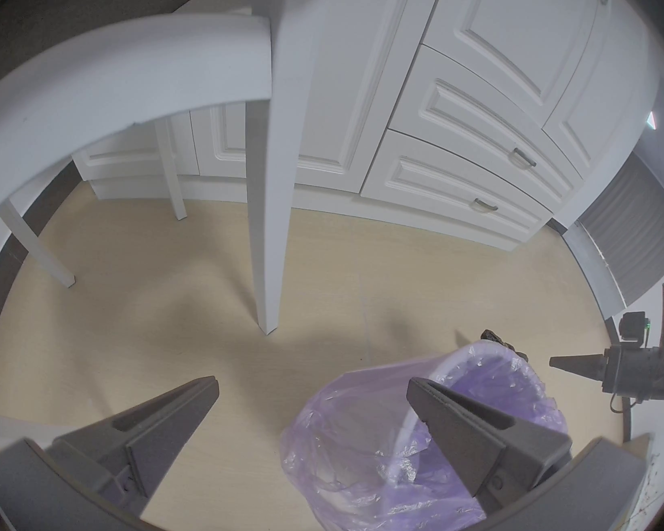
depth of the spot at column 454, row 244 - 0.676 meters
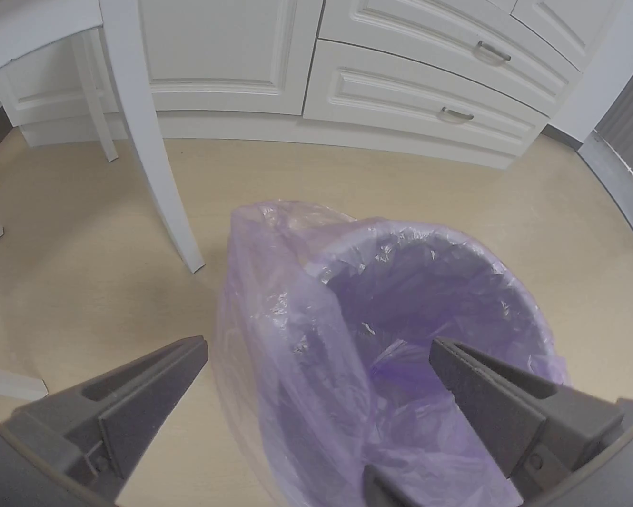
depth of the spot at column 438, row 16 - 0.308 meters
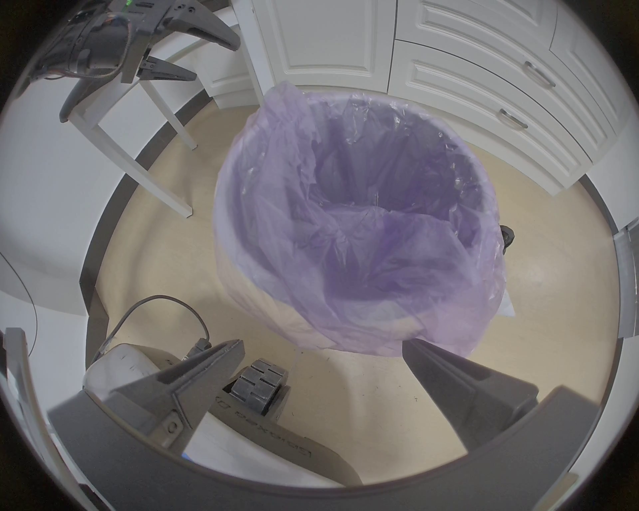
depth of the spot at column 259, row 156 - 0.143 meters
